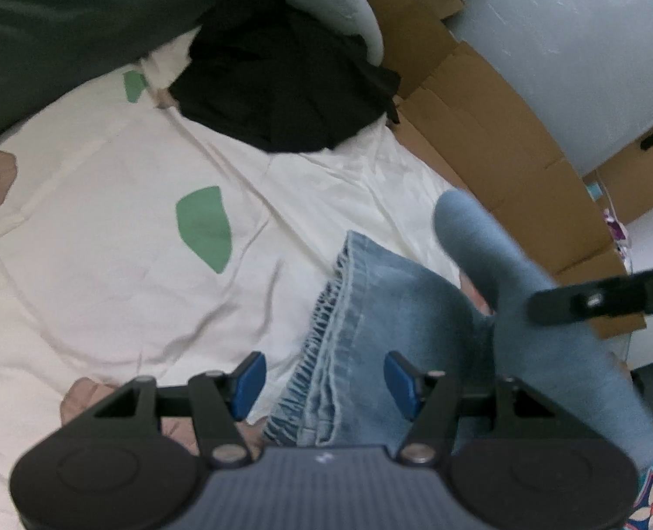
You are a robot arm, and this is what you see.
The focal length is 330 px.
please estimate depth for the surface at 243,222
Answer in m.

Roughly 0.271 metres

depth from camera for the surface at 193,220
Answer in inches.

Roughly 9.6 inches

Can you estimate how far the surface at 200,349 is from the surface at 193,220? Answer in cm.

Roughly 10.5 centimetres

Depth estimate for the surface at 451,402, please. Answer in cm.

Roughly 7.4 centimetres

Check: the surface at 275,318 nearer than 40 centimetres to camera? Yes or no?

Yes

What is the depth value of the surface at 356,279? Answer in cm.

Roughly 25.5 centimetres

